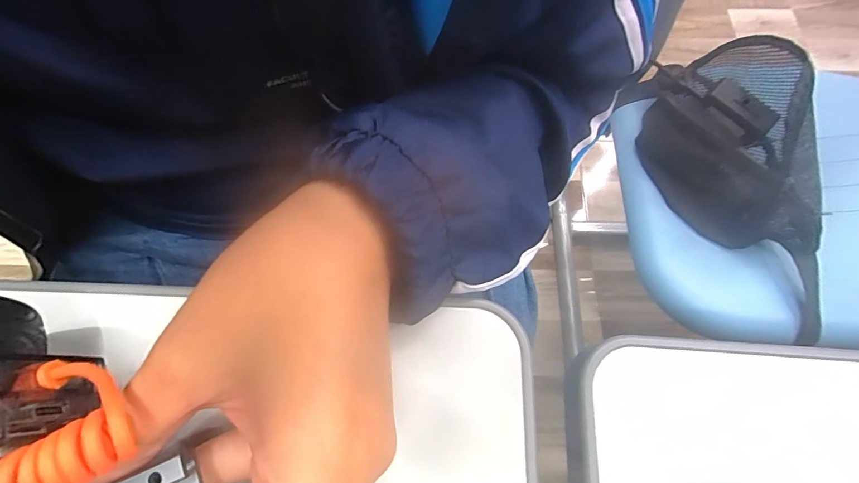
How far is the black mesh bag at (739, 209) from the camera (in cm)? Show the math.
Edges: (778, 36), (796, 344)
True size ~ 32.5 cm
Size in pixels = sqrt((796 - 778)**2 + (344 - 36)**2) = 309 px
Focal length ~ 430 px
Depth = focal length * true size / size in pixels = 430 * 32.5 / 309 = 45.2 cm
